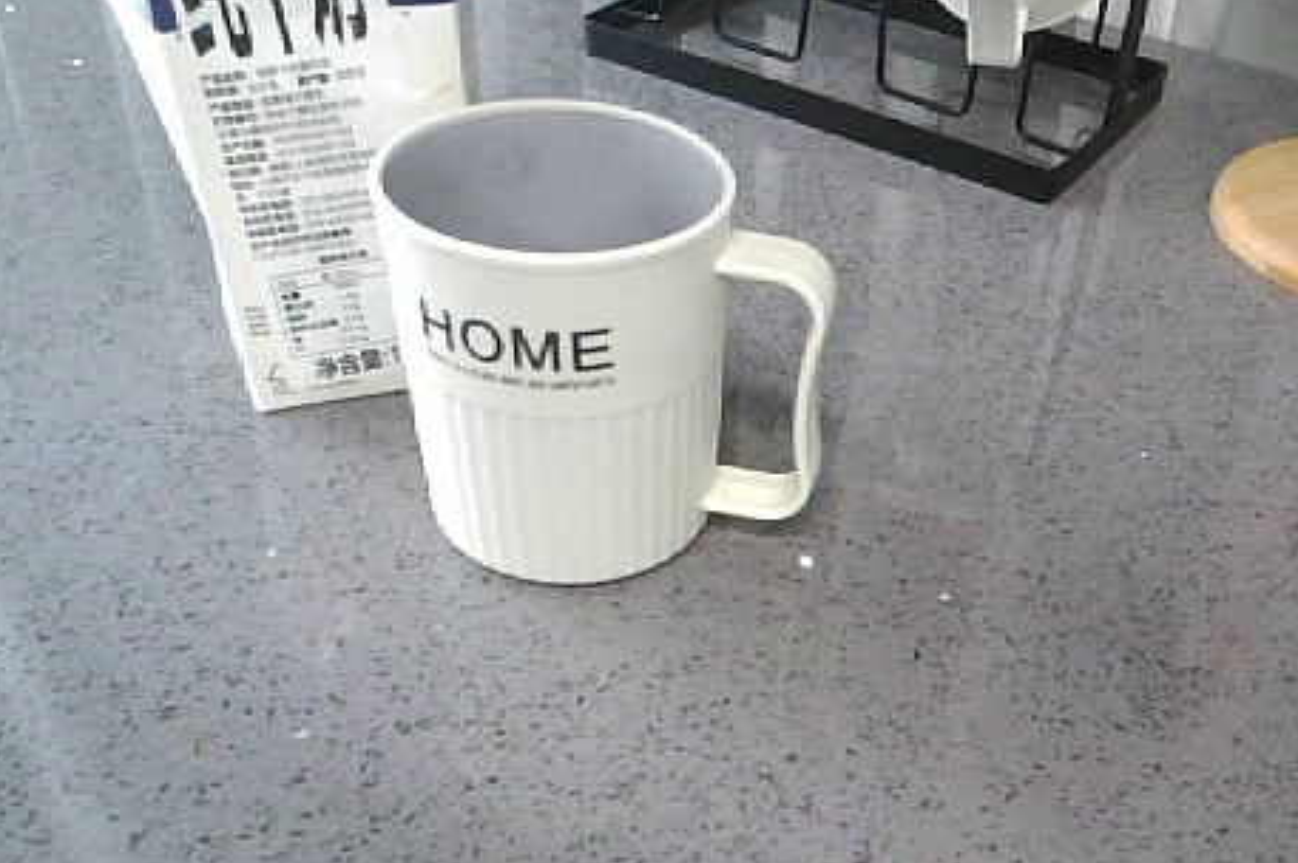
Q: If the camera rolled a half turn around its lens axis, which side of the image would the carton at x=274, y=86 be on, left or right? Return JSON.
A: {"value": "right"}
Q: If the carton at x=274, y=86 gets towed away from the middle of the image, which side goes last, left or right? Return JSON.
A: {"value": "right"}
